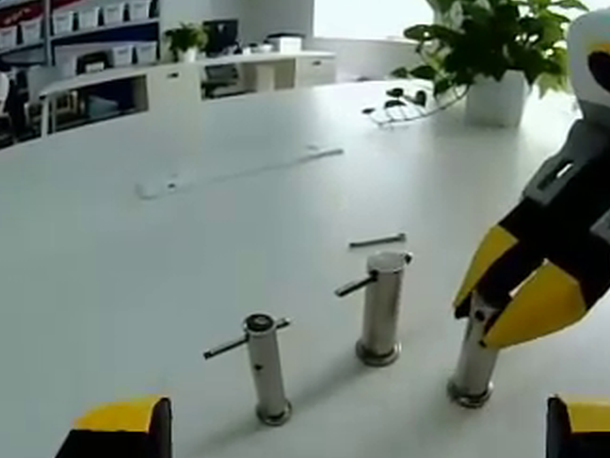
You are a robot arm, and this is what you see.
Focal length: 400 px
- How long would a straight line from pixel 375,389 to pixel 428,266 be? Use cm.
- about 13.5 cm
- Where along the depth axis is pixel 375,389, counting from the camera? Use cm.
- about 20.3 cm
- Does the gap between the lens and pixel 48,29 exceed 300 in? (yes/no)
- no
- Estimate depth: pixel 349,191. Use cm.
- about 45.0 cm
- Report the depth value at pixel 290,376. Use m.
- about 0.215 m
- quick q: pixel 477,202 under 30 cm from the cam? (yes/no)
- no
